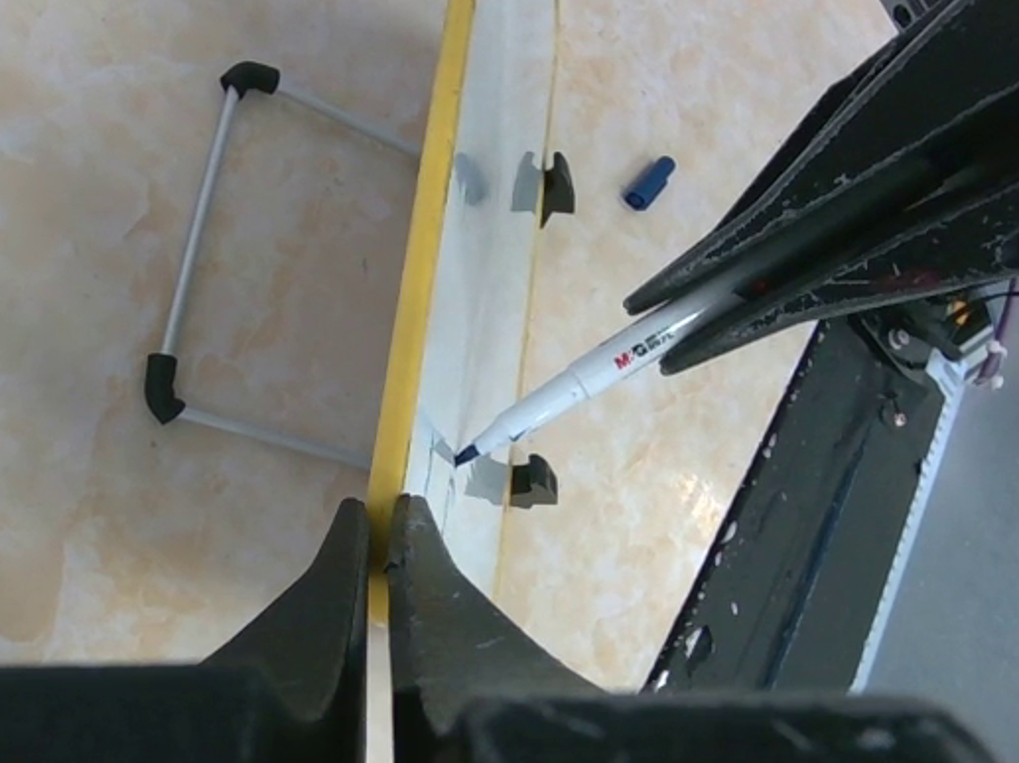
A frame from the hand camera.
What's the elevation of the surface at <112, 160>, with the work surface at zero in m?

Measured up from the work surface, the surface at <112, 160> is at 0.000 m.

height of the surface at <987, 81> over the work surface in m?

Measured up from the work surface, the surface at <987, 81> is at 0.246 m.

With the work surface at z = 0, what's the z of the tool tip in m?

The tool tip's height over the work surface is 0.176 m.

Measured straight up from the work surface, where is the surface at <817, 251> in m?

Measured up from the work surface, the surface at <817, 251> is at 0.207 m.

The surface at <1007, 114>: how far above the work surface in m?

Relative to the work surface, the height of the surface at <1007, 114> is 0.246 m.

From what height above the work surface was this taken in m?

The camera is 0.307 m above the work surface.

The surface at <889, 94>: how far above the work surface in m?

Relative to the work surface, the height of the surface at <889, 94> is 0.231 m.

